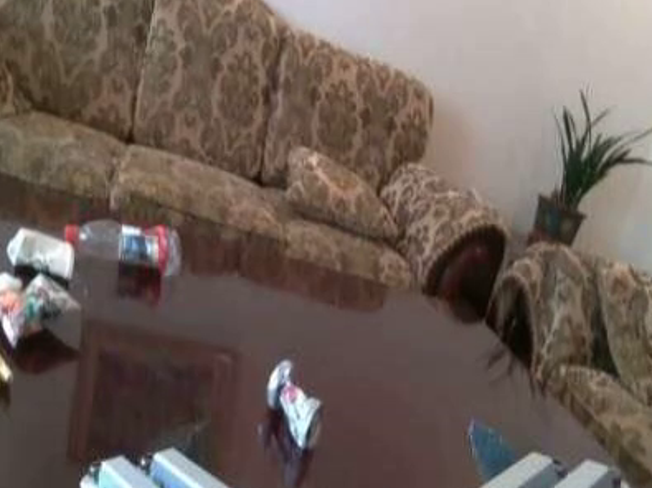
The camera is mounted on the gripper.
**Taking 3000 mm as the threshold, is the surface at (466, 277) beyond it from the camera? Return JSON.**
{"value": false}

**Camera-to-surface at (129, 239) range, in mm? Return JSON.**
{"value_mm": 1070}

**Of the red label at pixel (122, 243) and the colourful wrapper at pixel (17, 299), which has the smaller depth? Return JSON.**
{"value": "colourful wrapper"}

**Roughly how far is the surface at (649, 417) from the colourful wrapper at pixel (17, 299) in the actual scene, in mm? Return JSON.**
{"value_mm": 1658}

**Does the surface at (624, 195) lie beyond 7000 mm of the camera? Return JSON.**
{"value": false}

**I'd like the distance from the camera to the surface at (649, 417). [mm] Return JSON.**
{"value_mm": 1591}

